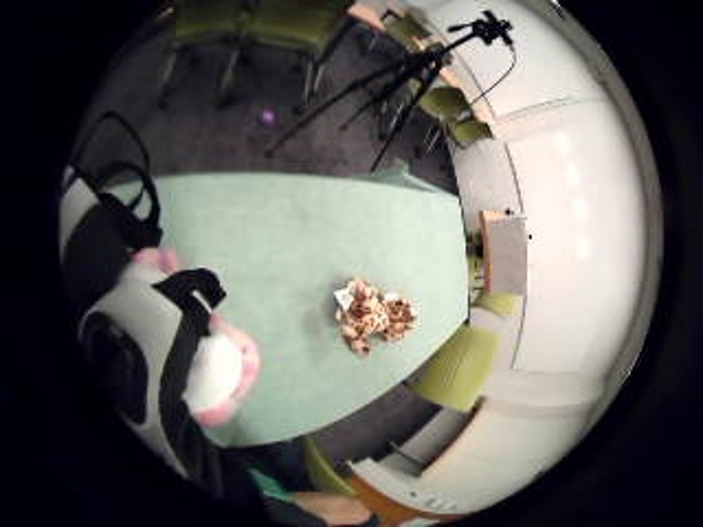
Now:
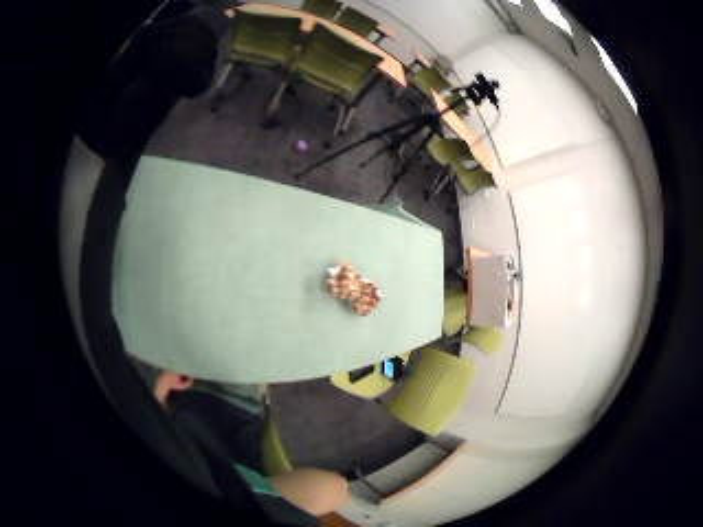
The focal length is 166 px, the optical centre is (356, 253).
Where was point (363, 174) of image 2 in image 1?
[346, 138]
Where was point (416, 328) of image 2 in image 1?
[444, 325]
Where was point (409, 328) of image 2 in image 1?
[440, 326]
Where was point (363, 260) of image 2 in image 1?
[381, 263]
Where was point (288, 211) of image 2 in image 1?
[240, 217]
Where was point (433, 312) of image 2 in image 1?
[460, 299]
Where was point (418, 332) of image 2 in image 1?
[446, 328]
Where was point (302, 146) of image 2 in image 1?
[268, 117]
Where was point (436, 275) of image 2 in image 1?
[458, 255]
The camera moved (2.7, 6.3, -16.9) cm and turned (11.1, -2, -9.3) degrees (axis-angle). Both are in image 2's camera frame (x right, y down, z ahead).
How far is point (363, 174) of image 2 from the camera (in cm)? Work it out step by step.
Same point in image 1: (346, 138)
Lens distortion: too large to triangulate
Depth ≈ 140.9 cm
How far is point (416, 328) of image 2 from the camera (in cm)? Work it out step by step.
Same point in image 1: (444, 325)
Lens distortion: too large to triangulate
Depth ≈ 54.9 cm
